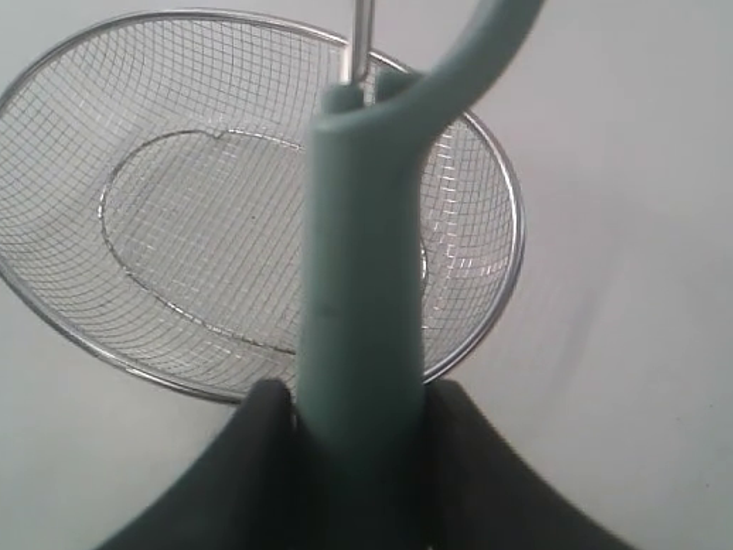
Let me know whether the surface at (51, 304) is farther from the camera than 690 mm. Yes or no?
Answer:
No.
Estimate depth: the surface at (493, 403). Measure in mm. Use a full sentence.
Answer:
The image puts the surface at (493, 403) at a depth of 370 mm.
Which sits closer to the camera, the surface at (687, 464) or the surface at (237, 422), in this frame? Use a full sentence.
Answer:
Between the surface at (687, 464) and the surface at (237, 422), the one more in the foreground is the surface at (237, 422).
please estimate depth for the surface at (104, 144)
Measure in mm. Use a full sentence.
Answer:
Seen from the camera, the surface at (104, 144) lies at a depth of 444 mm.
Let me check the distance from the surface at (104, 144) to the surface at (193, 331). Measure in mm. Use a full sentence.
Answer:
The distance separating the surface at (104, 144) and the surface at (193, 331) is roughly 145 mm.
Not the pixel distance, the real one: how far is the surface at (51, 304) from the surface at (237, 422)? Measure in mm. Use a full sentence.
Answer:
Measured in 3D, the distance from the surface at (51, 304) to the surface at (237, 422) is 296 mm.
Between the surface at (687, 464) and the surface at (493, 403), what's the distance? Measure in mm. Use a full sentence.
Answer:
The vector from the surface at (687, 464) to the surface at (493, 403) has a length of 95 mm.
